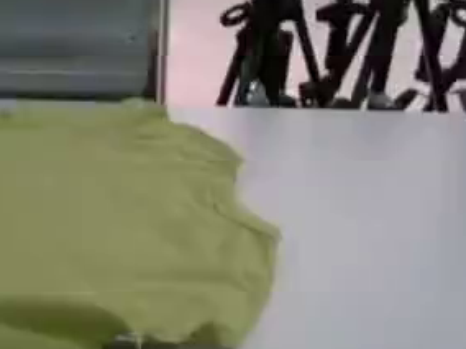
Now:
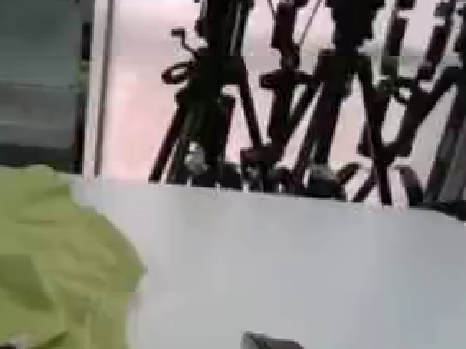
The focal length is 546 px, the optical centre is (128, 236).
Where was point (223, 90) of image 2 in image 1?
[281, 27]
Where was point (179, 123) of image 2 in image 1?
[238, 65]
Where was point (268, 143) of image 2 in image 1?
[325, 75]
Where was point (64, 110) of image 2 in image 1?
[133, 59]
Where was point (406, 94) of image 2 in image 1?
[464, 15]
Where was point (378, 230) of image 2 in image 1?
[432, 130]
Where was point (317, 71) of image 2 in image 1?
[372, 0]
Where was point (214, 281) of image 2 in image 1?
[295, 169]
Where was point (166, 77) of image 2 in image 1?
[224, 20]
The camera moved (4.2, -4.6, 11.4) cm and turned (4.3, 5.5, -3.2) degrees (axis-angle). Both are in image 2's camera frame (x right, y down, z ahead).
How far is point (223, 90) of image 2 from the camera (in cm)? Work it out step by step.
Same point in image 1: (281, 27)
Lens distortion: small
Without the rotation = (281, 27) rotated by (-4.3, -5.5, 3.2) degrees = (232, 84)
Parallax in x = 232 - 223 = 9 px, too small to triangulate
Depth by eye ≈ 102.2 cm
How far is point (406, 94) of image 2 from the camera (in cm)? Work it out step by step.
Same point in image 1: (464, 15)
Lens distortion: too large to triangulate
Depth by eye ≈ 123.3 cm
